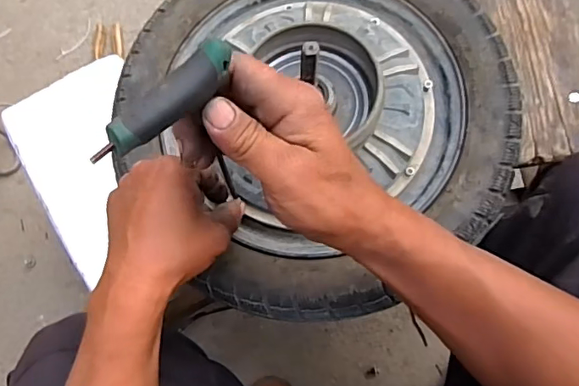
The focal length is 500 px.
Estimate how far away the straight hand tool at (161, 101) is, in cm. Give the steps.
Opposite edges: (92, 163), (231, 45)
Real size across the view ≈ 9.5 cm
Size in pixels = √((231 - 92)² + (163 - 45)²) = 182 px
Depth = focal length · real size / size in pixels = 500 · 9.5 / 182 = 26.1 cm
